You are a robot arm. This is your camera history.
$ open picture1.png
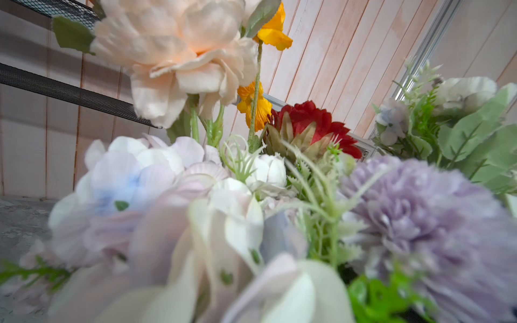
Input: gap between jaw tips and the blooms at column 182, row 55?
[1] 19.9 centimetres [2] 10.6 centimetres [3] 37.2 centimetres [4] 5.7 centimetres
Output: 2
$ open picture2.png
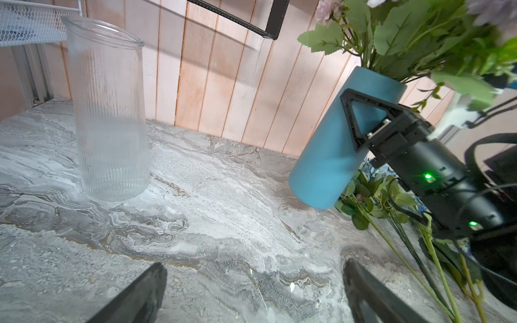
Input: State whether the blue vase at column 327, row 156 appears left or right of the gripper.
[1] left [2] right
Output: 2
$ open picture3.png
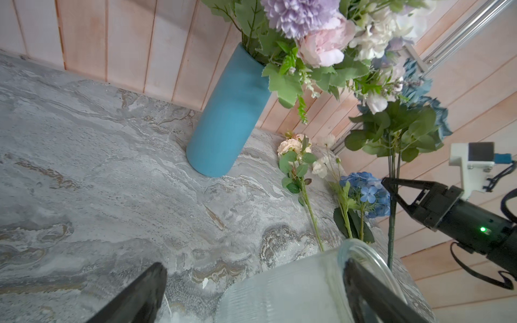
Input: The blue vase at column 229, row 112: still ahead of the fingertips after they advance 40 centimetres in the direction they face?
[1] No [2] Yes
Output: 1
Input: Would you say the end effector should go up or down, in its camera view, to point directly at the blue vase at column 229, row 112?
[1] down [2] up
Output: 2
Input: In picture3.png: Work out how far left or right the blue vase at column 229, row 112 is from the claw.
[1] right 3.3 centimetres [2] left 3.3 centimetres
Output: 2
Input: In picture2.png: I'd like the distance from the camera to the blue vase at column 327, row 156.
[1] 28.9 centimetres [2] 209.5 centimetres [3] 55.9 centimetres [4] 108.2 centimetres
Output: 1
